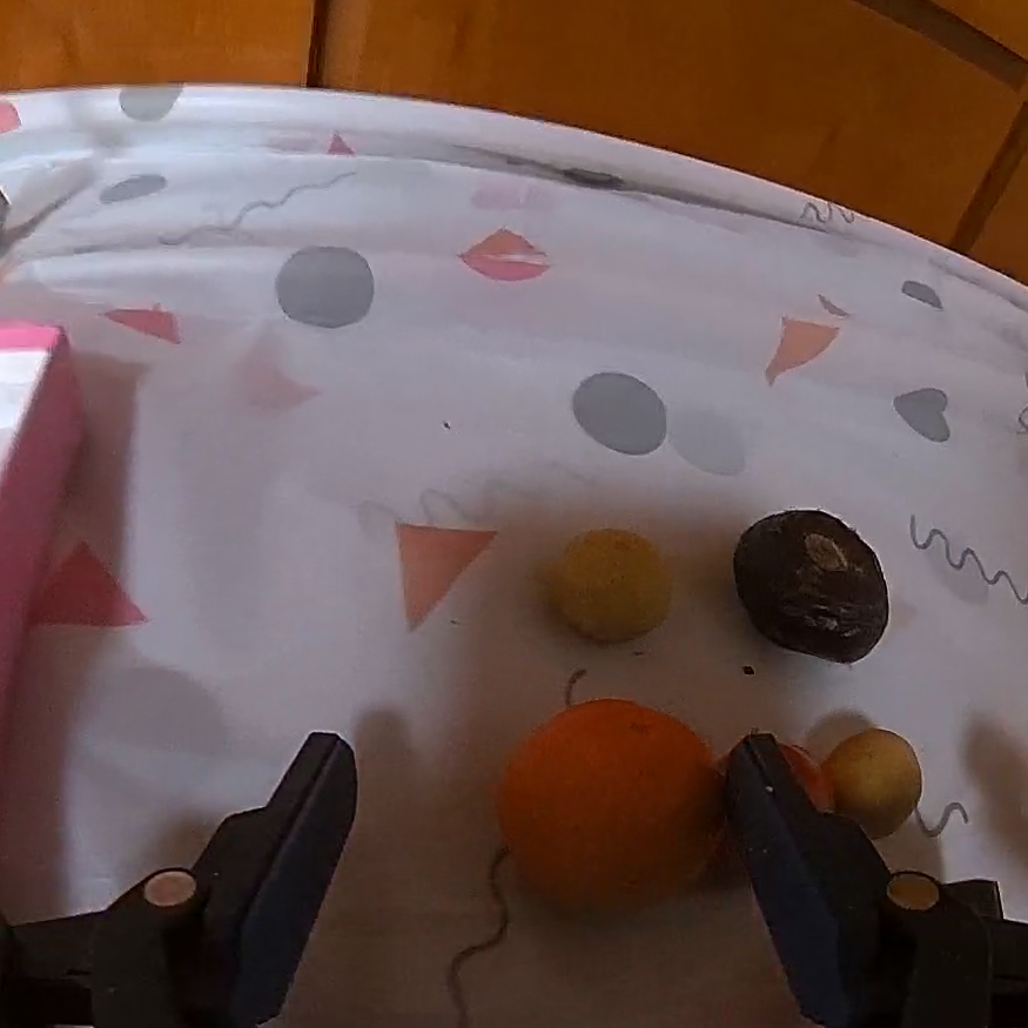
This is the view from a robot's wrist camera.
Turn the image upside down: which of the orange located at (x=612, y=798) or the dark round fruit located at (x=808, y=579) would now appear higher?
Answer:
The orange
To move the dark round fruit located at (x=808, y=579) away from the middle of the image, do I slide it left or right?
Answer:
Right
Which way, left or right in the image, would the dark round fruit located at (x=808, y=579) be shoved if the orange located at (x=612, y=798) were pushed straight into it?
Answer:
Right
